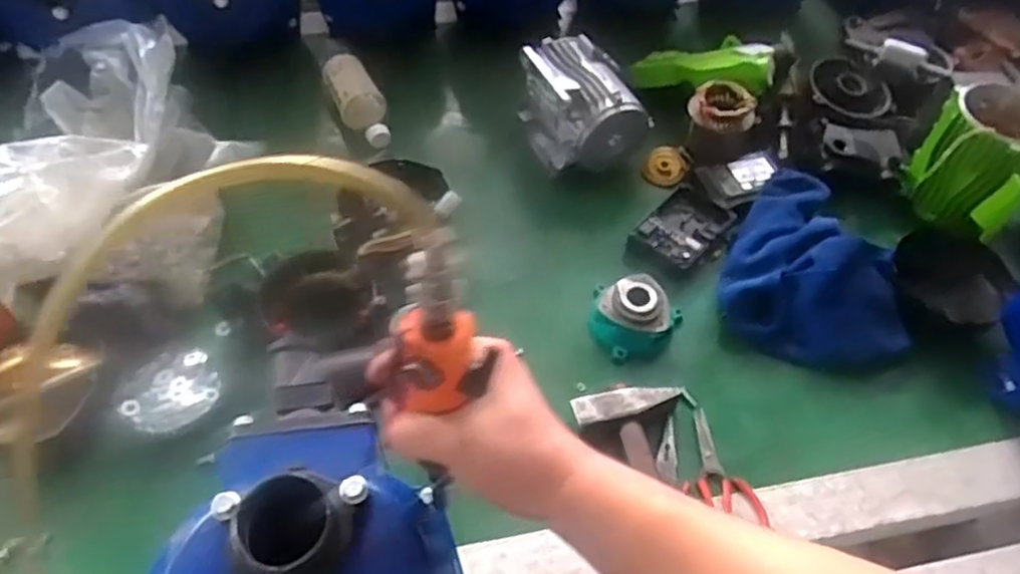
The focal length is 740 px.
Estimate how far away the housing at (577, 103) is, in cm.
103.7
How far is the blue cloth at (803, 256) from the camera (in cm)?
88.2
